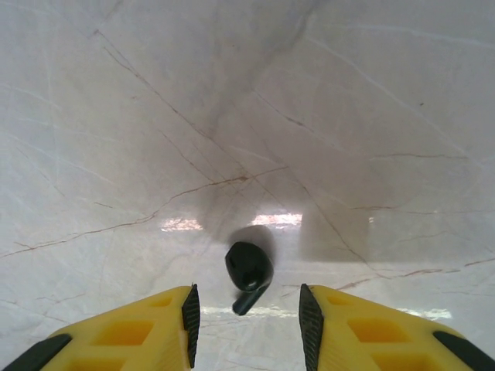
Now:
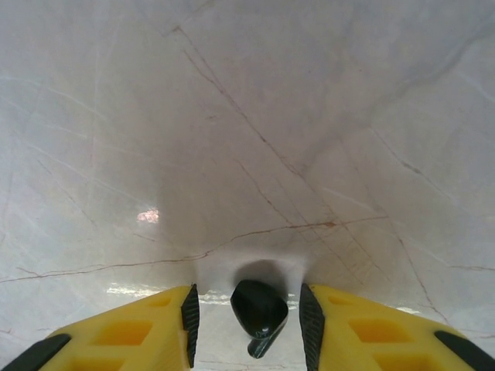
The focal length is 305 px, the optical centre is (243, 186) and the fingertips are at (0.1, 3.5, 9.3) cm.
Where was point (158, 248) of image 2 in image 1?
[116, 213]
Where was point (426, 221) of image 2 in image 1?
[320, 167]
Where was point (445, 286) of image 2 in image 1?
[354, 228]
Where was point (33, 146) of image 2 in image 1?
[12, 136]
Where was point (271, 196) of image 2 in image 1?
[192, 158]
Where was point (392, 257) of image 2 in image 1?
[301, 204]
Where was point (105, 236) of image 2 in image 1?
[74, 207]
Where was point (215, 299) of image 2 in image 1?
[168, 256]
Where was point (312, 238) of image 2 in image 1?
[232, 192]
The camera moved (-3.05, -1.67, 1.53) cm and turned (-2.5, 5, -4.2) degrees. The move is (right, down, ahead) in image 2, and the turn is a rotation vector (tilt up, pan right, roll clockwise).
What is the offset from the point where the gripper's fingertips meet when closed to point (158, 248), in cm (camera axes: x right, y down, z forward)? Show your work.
Same point in image 1: (116, 213)
Lens distortion: small
Without the rotation = (116, 213) rotated by (2.5, -5, 4.2) degrees = (83, 190)
Disparity in x = 83 − 158 = -75 px
Pixels from centre = 83 − 243 = -160 px
Depth = (focal length × move right − pixels from centre × move ahead) ÷ disparity = (305 × (-3.05) − (-160) × 1.53) ÷ (-75) = (-930.25 − (-244.8)) ÷ (-75) = -685.45 ÷ (-75) = 9.1 cm
Right of the camera = (x − centre x) × depth ÷ focal length = (158 − 243) × 9.1 ÷ 305 = -2.5 cm
Down from the camera = (y − centre y) × depth ÷ focal length = (248 − 186) × 9.1 ÷ 305 = 1.8 cm
Offset = (right, down, depth) − fingertips = (-2.5, 1.8, 9.1) − (0.1, 3.5, 9.3) = (-2.6, -1.7, -0.2) cm
Between the fingers? maybe
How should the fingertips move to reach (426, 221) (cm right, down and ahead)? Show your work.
Same point in image 1: (320, 167)
Lens distortion: small
Without the rotation = (320, 167) rotated by (2.5, -5, 4.2) degrees = (294, 159)
Disparity in x = 294 − 426 = -132 px
Pixels from centre = 294 − 243 = 51 px
Depth = (focal length × move right − pixels from centre × move ahead) ÷ disparity = (305 × (-3.05) − 51 × 1.53) ÷ (-132) = (-930.25 − 78.03) ÷ (-132) = -1008.28 ÷ (-132) = 7.6 cm
Right of the camera = (x − centre x) × depth ÷ focal length = (426 − 243) × 7.6 ÷ 305 = 4.6 cm
Down from the camera = (y − centre y) × depth ÷ focal length = (221 − 186) × 7.6 ÷ 305 = 0.9 cm
Offset = (right, down, depth) − fingertips = (4.6, 0.9, 7.6) − (0.1, 3.5, 9.3) = (4.5, -2.6, -1.7) cm
Between the fingers? no
